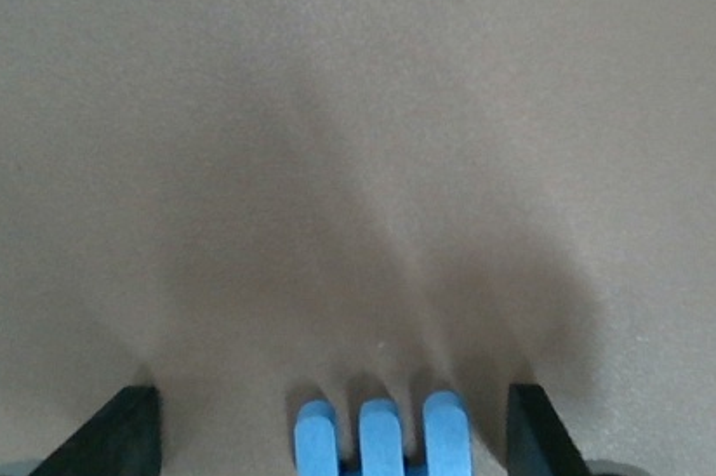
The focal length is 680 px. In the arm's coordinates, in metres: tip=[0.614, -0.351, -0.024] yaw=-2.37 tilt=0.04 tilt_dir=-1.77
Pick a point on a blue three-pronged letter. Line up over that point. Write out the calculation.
Blue three-pronged letter: pixel (384, 459)
Going straight down, the gripper lands at: (333, 428)
Offset right in the image ≈ 0.011 m
Offset up in the image ≈ 0.004 m
Image right, in the arm's axes = (cos(yaw), sin(yaw)) = (cos(-2.37), sin(-2.37)) = (-0.717, -0.697)
Image up, in the arm's axes = (-sin(yaw), cos(yaw)) = (0.697, -0.717)
Move = offset right × image right + offset up × image up = 0.011 × (-0.717, -0.697) + 0.004 × (0.697, -0.717) = (-0.005, -0.011) m
Target = tip + move = (0.614, -0.351) + (-0.005, -0.011) = (0.609, -0.362) m
Length of the move = √((-0.005)² + (-0.011)²) = 0.012 m
Lined up to begin with (within 0.02 m)? 0.012 < 0.02, so yes
